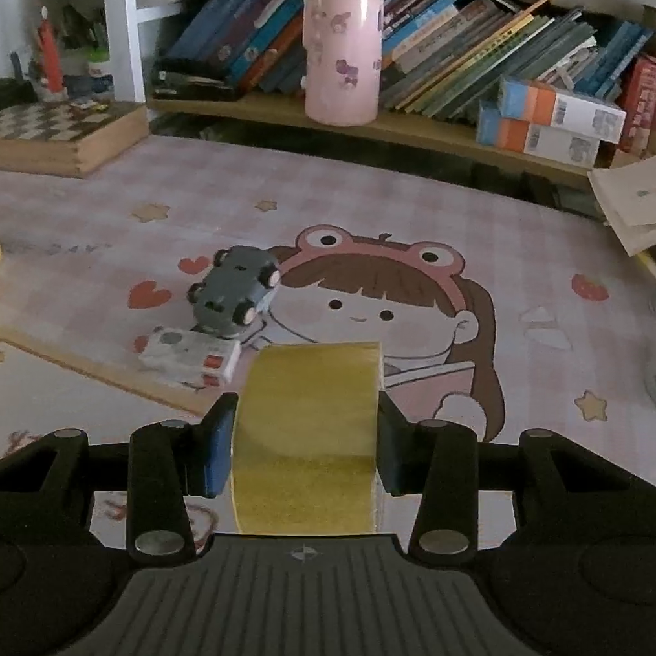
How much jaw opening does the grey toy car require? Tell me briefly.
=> Around 4.1 cm across.
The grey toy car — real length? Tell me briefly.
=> Estimated 6.2 cm.
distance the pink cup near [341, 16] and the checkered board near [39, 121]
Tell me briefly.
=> Looks like 40.3 cm.
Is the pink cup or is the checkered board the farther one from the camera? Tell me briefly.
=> My answer is the checkered board.
